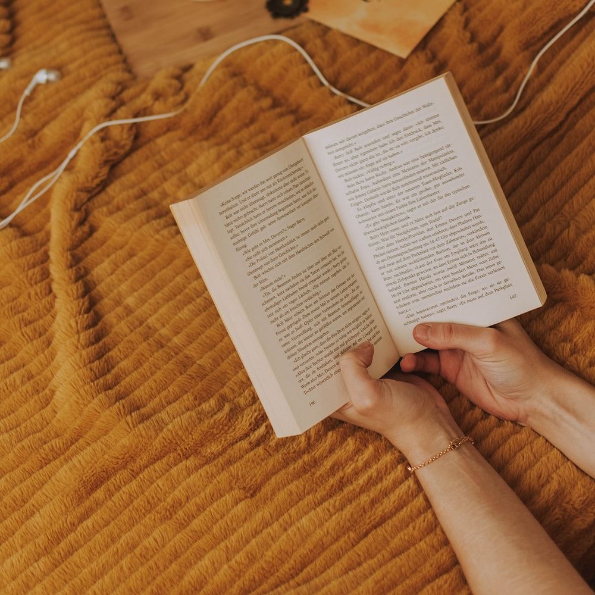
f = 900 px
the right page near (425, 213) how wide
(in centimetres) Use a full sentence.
A grasp on the right page near (425, 213) requires a jaw opening of about 11 cm.
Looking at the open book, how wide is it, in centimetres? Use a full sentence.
From the image, the width of the open book is estimated at 22 cm.
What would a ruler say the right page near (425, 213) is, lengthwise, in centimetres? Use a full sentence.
The longest visible dimension of the right page near (425, 213) is 18 cm.
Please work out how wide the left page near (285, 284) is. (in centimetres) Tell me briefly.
Measured across, the left page near (285, 284) comes to 10 cm.
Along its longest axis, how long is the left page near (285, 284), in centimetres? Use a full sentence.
The estimate for the length of the left page near (285, 284) is 18 cm.
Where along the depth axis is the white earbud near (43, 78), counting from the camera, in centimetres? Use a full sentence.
The camera's distance to the white earbud near (43, 78) comes out to 78 cm.
